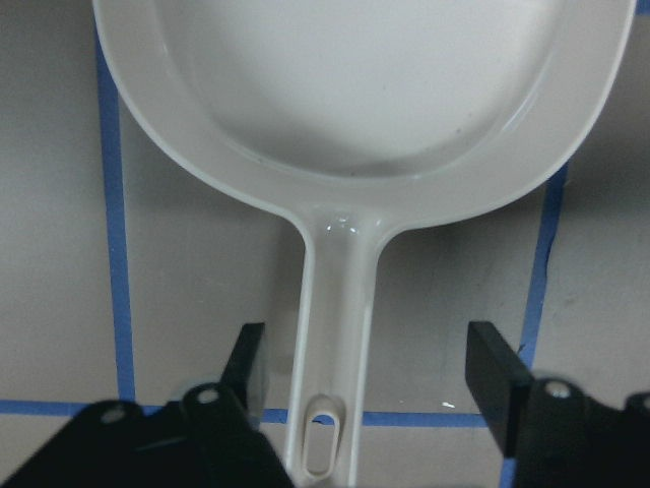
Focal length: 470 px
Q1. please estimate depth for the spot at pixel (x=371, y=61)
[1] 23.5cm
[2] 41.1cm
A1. [1]

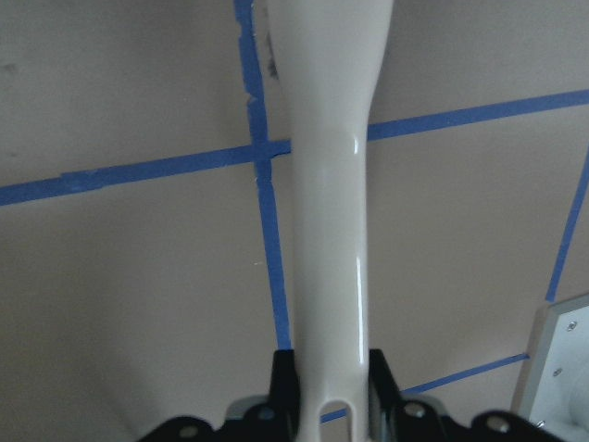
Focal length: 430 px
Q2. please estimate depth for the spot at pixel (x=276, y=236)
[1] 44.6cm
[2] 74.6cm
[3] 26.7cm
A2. [3]

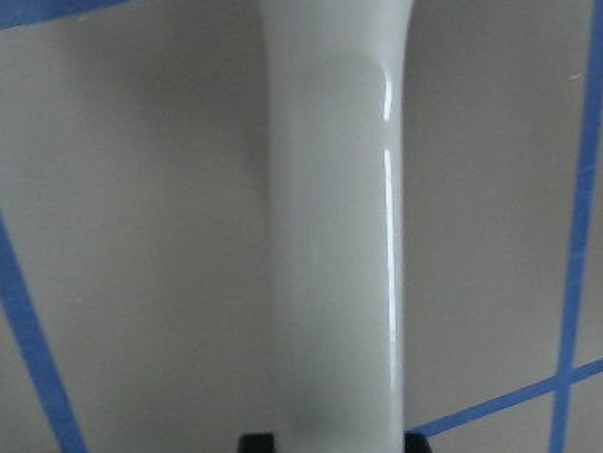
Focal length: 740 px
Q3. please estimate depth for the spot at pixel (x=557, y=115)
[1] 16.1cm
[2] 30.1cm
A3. [2]

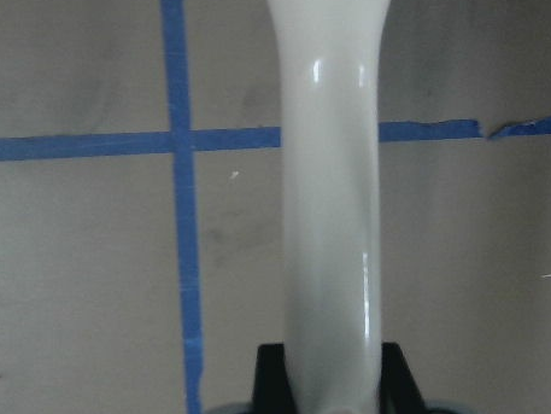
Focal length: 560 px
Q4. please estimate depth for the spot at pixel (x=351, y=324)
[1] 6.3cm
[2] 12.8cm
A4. [2]

